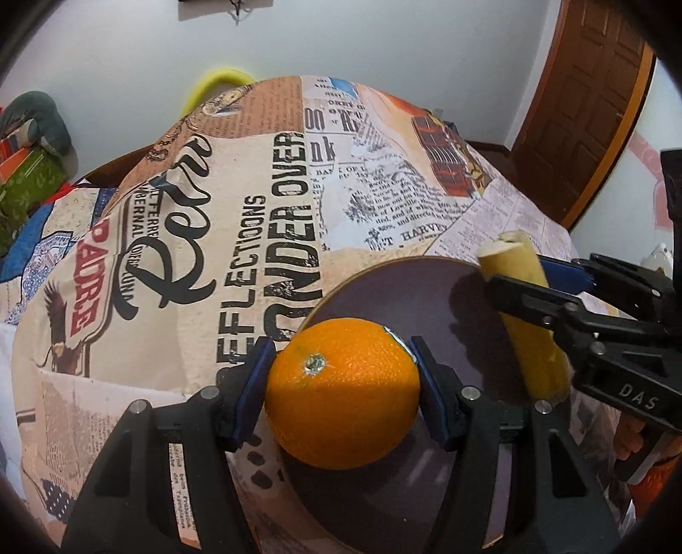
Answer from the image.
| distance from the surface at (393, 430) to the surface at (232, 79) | 1314 millimeters |
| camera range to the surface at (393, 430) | 78 millimeters |
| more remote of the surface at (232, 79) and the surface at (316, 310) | the surface at (232, 79) |
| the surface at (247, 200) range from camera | 257 millimeters |
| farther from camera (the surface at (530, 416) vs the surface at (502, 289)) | the surface at (502, 289) |
